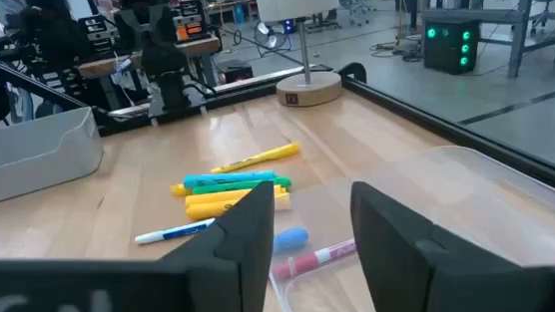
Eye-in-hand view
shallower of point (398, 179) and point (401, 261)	point (401, 261)
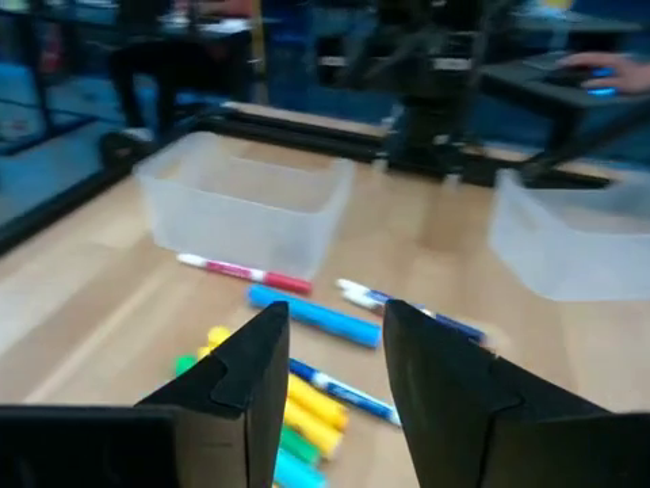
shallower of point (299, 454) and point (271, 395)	point (271, 395)
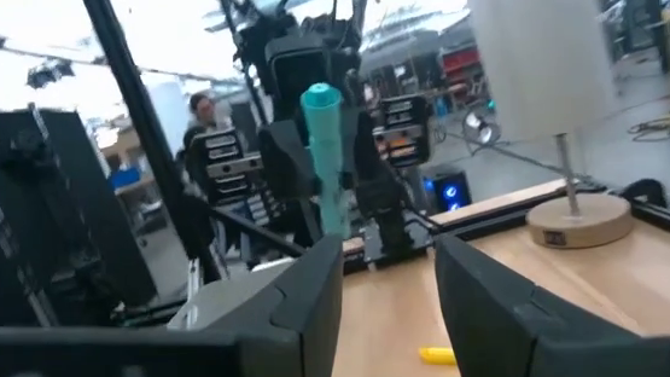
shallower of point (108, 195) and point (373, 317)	point (373, 317)
